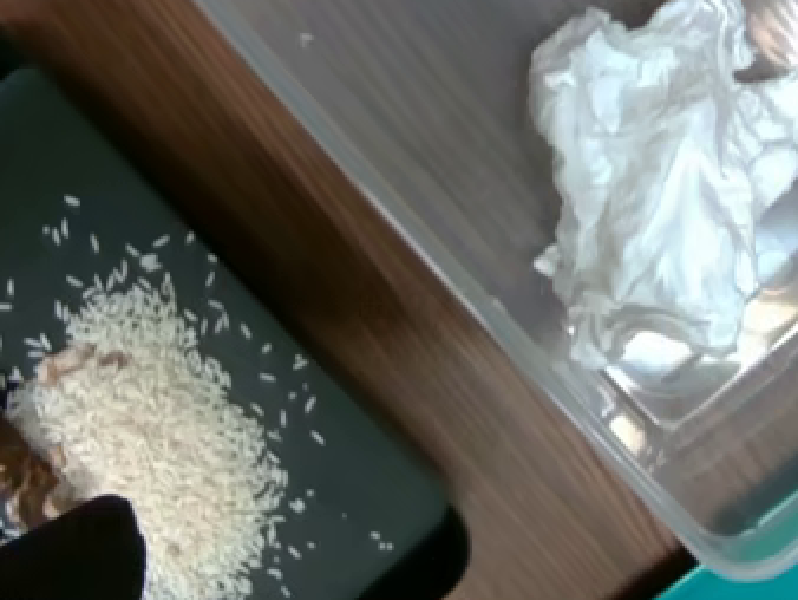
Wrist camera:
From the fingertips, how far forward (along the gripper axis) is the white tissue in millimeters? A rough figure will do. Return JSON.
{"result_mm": 182}
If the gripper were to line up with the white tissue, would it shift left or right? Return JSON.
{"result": "right"}
